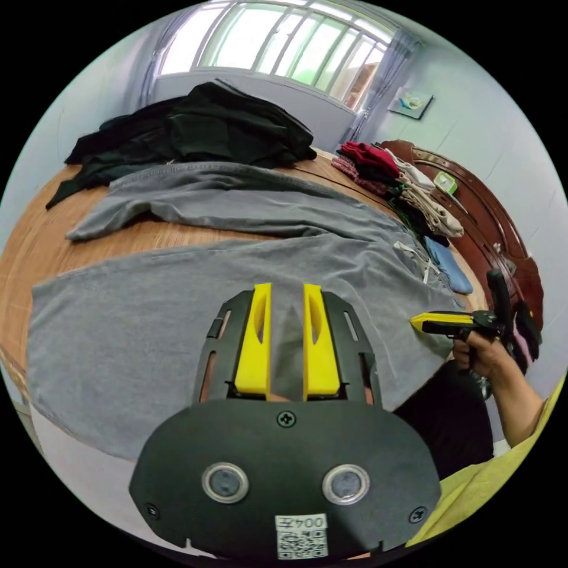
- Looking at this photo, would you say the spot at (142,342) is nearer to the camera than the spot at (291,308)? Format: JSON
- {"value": true}
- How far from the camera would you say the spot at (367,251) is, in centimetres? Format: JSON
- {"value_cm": 43.8}
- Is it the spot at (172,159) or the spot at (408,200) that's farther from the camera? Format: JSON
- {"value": "spot at (408,200)"}
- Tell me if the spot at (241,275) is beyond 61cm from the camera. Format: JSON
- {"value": false}
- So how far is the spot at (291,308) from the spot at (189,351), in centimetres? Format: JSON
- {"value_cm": 16.6}
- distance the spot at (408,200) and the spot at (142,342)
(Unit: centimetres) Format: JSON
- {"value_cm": 146.6}
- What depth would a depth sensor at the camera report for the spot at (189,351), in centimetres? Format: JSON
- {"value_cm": 18.2}
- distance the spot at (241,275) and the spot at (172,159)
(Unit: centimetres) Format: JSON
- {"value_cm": 52.2}
